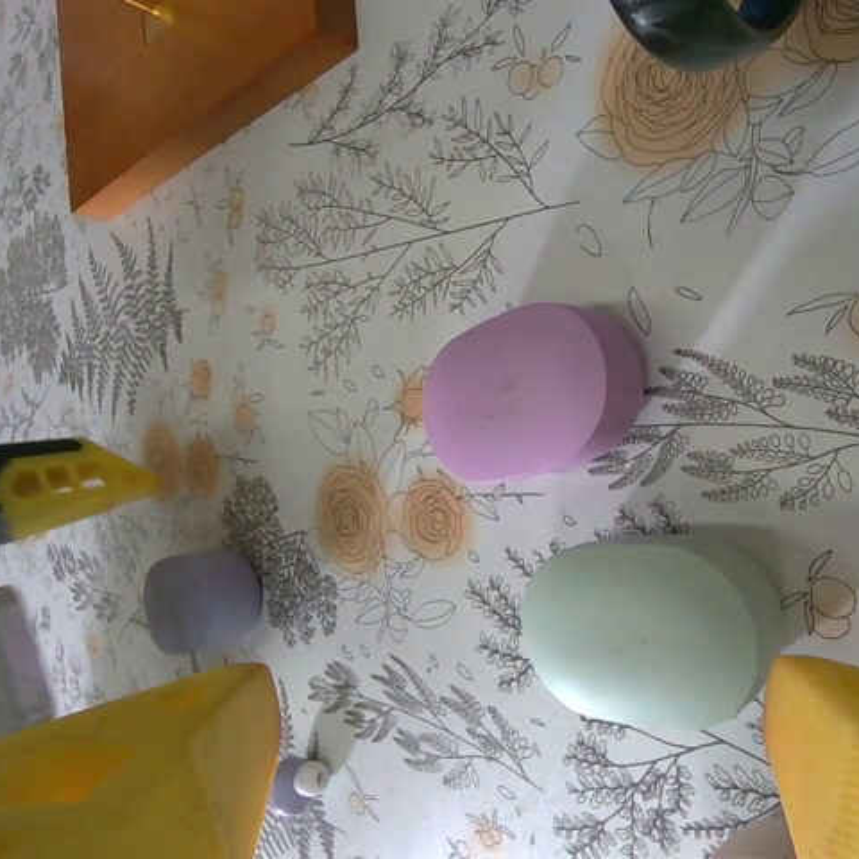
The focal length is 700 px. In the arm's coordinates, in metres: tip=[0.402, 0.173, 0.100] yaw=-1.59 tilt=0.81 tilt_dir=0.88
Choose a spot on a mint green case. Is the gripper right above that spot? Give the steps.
Mint green case: pixel (652, 630)
Spot straight below the gripper: (716, 607)
Offset right in the picture ≈ -0.014 m
Offset up in the picture ≈ -0.006 m
Picture right, in the arm's axes = (cos(yaw), sin(yaw)) = (cos(-1.59), sin(-1.59)) = (-0.019, -1.000)
Picture up, in the arm's axes = (-sin(yaw), cos(yaw)) = (1.000, -0.019)
Move = offset right × picture right + offset up × picture up = -0.014 × (-0.019, -1.000) + (-0.006) × (1.000, -0.019) = (-0.006, 0.014) m
New position = tip + move = (0.402, 0.173) + (-0.006, 0.014) = (0.396, 0.187) m
Distance to move = √((-0.006)² + 0.014²) = 0.015 m
Lined up (within 0.02 m)? 0.015 < 0.02, so yes
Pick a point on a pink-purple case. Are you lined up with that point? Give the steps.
Pink-purple case: pixel (534, 389)
Spot straight below the gripper: (716, 607)
Offset right in the picture ≈ -0.041 m
Offset up in the picture ≈ 0.047 m
Picture right, in the arm's axes = (cos(yaw), sin(yaw)) = (cos(-1.59), sin(-1.59)) = (-0.019, -1.000)
Picture up, in the arm's axes = (-sin(yaw), cos(yaw)) = (1.000, -0.019)
Move = offset right × picture right + offset up × picture up = -0.041 × (-0.019, -1.000) + 0.047 × (1.000, -0.019) = (0.048, 0.040) m
New position = tip + move = (0.402, 0.173) + (0.048, 0.040) = (0.450, 0.213) m
Distance to move = √(0.048² + 0.040²) = 0.062 m
Lined up (within 0.02 m)? 0.062 ≥ 0.02, so no
